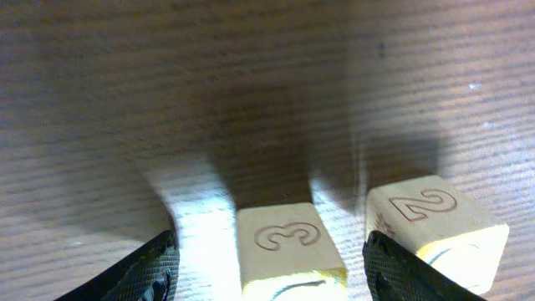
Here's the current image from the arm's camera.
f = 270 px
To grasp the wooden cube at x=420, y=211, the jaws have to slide right.
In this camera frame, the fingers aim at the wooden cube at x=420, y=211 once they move up.
